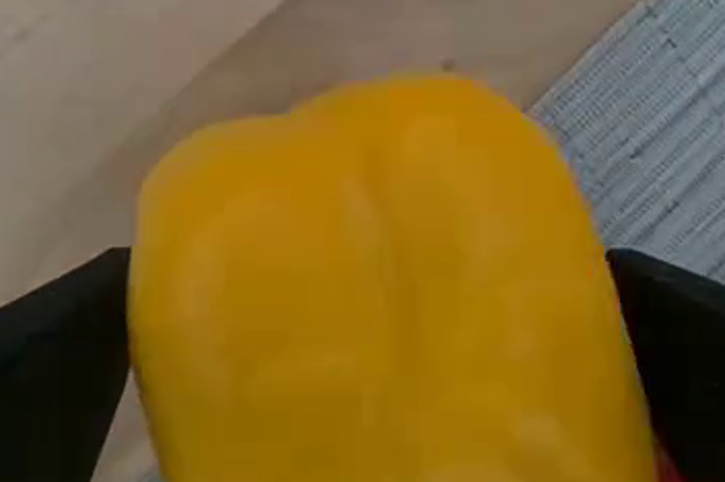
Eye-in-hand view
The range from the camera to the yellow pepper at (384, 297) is 84 mm.
